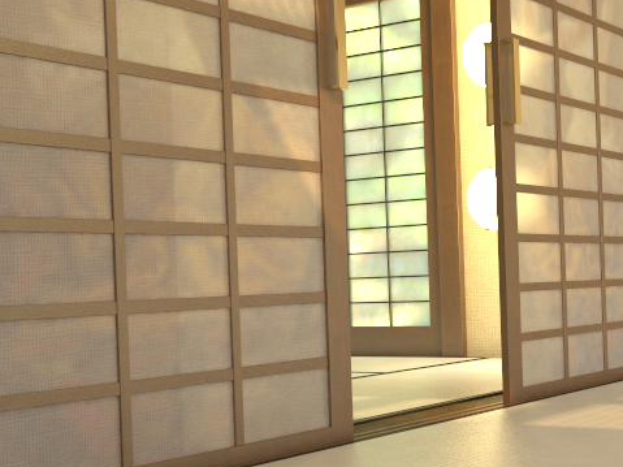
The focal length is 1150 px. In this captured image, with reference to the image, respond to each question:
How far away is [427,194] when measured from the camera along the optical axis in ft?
22.0

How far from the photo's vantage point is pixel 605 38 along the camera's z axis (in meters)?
4.82

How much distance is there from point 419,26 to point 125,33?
4303 millimetres

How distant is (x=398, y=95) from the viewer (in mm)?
6877

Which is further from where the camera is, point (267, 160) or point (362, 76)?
point (362, 76)

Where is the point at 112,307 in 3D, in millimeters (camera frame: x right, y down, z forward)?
(-438, 166, 2601)

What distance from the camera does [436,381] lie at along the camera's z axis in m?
4.97

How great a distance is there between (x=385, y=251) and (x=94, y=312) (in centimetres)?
444

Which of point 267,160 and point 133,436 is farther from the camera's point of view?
point 267,160

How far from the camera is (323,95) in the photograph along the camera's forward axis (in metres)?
3.24

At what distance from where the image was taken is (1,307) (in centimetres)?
238

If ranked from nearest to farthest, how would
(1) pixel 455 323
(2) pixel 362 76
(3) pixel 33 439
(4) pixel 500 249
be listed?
(3) pixel 33 439 < (4) pixel 500 249 < (1) pixel 455 323 < (2) pixel 362 76

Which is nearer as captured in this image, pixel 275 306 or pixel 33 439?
pixel 33 439

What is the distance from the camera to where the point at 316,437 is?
3135 millimetres

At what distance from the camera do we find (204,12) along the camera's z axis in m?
2.89

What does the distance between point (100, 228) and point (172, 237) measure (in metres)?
0.22

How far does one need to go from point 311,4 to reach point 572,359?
1.93m

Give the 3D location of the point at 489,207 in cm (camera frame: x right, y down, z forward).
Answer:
(87, -13, 557)

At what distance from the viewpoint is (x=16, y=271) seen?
7.92ft

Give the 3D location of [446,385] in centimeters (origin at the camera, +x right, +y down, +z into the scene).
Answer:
(56, 64, 476)

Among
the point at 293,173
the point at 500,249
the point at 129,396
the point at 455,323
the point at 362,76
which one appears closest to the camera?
the point at 129,396

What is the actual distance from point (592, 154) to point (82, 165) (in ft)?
8.73

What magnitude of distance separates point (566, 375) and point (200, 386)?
2005mm
